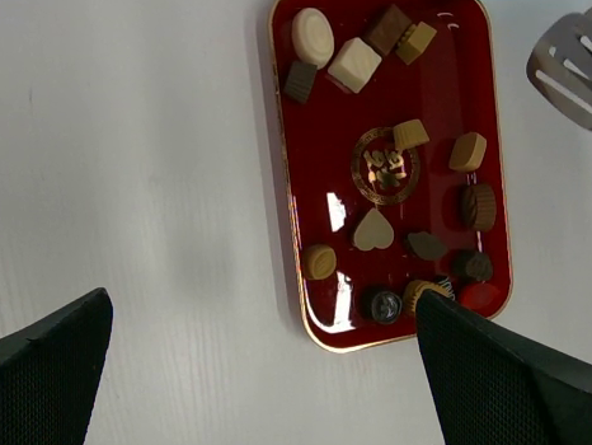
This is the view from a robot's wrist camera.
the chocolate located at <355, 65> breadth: 2.8 cm
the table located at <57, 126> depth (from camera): 29.1 cm
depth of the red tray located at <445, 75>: 36.3 cm
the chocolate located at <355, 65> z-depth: 32.6 cm
